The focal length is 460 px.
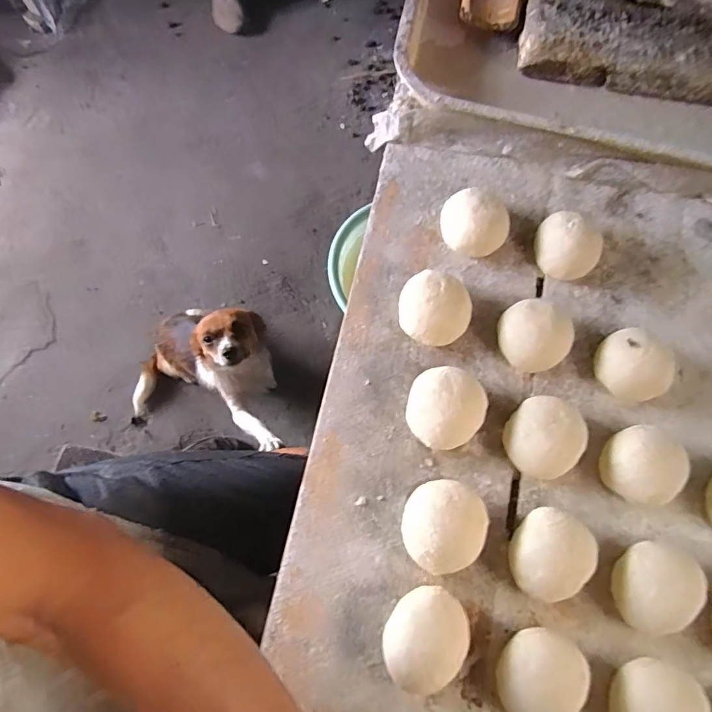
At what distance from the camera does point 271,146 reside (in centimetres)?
128.1

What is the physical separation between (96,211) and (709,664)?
1.42 metres

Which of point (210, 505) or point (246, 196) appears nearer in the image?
point (210, 505)

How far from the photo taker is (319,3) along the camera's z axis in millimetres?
1454

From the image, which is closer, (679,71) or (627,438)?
(627,438)

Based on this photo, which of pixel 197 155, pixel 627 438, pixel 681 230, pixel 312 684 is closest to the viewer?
pixel 312 684

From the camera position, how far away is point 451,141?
19.01 inches

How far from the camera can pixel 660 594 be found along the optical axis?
34.1cm

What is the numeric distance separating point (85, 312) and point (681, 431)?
121.4cm

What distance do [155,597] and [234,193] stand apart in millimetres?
1152

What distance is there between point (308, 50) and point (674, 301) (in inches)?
54.09

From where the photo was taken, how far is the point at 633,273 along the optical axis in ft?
1.49

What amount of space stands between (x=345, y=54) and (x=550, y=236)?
127.0 centimetres

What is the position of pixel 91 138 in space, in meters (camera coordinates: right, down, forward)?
(-0.719, -0.592, 1.252)

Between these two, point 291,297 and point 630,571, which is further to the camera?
point 291,297

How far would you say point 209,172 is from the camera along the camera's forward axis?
1238mm

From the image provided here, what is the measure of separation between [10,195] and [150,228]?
38.3cm

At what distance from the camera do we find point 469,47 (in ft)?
1.73

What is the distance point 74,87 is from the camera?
4.253 ft

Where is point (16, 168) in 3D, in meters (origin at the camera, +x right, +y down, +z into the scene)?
(-0.905, -0.500, 1.227)

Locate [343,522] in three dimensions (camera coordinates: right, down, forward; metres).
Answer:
(-0.010, 0.135, 0.373)

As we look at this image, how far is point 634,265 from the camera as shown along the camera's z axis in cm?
45.6

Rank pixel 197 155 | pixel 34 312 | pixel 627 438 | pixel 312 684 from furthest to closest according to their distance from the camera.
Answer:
1. pixel 197 155
2. pixel 34 312
3. pixel 627 438
4. pixel 312 684
